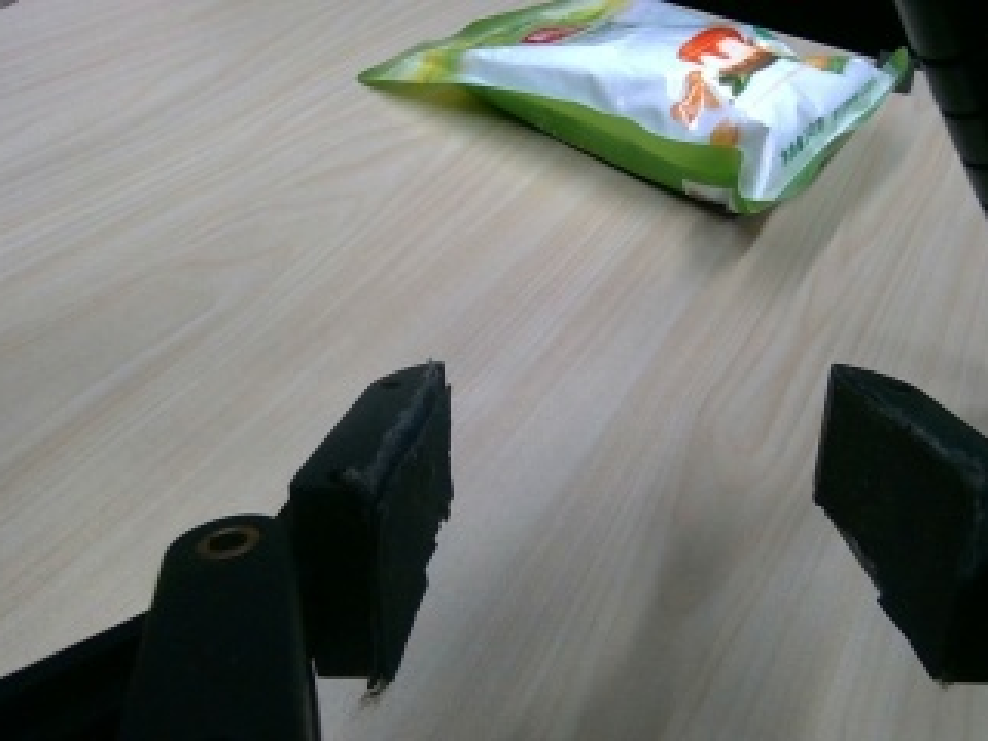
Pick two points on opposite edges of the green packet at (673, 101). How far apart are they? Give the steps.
Real span ≈ 19.2 cm
Endpoints: (412, 49), (844, 136)
Span in the image = √((844 − 412)² + (136 − 49)²) = 441 px
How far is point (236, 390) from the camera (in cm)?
18.3
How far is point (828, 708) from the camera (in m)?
0.138
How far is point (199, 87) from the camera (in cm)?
29.4
